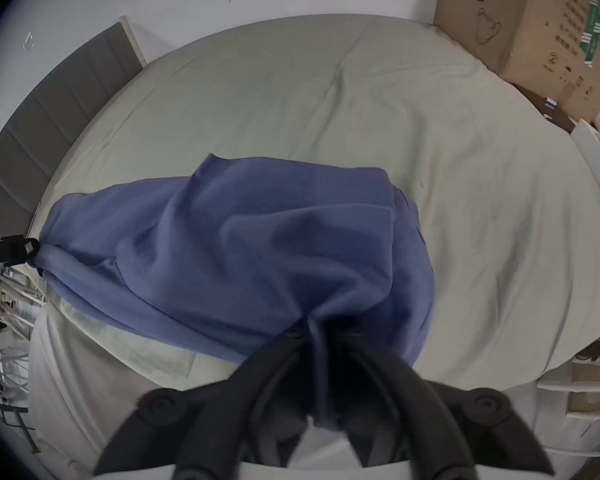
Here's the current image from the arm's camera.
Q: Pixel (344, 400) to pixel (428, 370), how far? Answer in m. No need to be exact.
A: Approx. 0.08 meters.
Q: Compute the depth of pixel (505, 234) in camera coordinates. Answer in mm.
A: Approx. 139 millimeters.
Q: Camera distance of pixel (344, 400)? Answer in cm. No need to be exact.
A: Approx. 7 centimeters.
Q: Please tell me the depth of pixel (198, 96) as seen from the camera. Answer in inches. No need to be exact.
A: Approx. 12 inches.
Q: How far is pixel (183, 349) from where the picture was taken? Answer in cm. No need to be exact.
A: Approx. 15 centimeters.
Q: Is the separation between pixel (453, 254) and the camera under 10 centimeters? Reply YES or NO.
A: NO.
